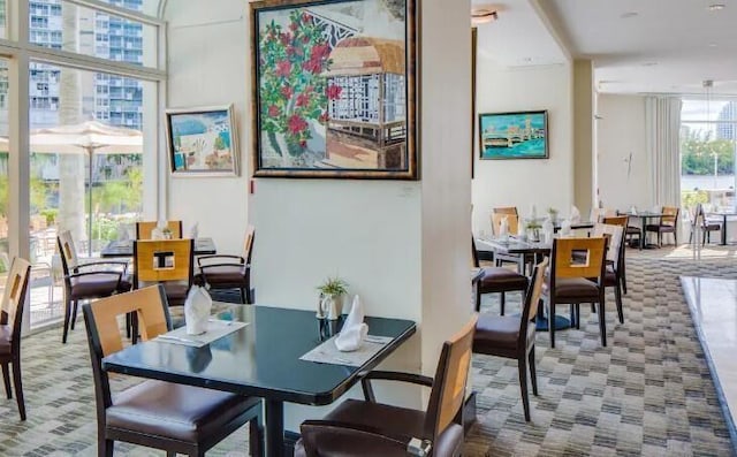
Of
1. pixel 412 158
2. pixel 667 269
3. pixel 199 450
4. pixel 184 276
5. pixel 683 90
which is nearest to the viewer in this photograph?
pixel 199 450

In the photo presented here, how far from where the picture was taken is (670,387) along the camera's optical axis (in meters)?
4.09

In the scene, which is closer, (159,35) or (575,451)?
(575,451)

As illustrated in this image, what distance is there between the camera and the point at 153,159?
23.4 feet

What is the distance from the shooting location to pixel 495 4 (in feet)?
19.0

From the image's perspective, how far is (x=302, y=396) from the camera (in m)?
1.88

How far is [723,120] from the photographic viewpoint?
1351cm

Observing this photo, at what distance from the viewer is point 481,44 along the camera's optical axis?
7645 millimetres

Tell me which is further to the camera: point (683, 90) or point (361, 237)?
point (683, 90)

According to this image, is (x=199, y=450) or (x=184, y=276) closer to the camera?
(x=199, y=450)

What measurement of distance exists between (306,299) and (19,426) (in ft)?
6.25

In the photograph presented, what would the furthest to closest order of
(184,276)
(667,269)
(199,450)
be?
(667,269), (184,276), (199,450)

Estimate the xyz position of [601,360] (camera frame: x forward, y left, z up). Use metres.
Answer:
(4.67, -1.78, -1.01)

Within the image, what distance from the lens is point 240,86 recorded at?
22.3ft

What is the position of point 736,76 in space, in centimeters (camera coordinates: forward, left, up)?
(1112, -670, 277)

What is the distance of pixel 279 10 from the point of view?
2.95 meters

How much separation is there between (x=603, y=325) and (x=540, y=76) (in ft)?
15.7

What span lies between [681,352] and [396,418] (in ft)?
11.6

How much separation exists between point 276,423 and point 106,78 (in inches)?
213

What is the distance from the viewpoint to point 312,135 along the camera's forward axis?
9.63 ft

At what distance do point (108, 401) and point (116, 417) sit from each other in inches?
3.5

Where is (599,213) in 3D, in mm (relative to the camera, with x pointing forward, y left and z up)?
(7930, -2999, 194)

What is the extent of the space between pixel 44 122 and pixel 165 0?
213 centimetres
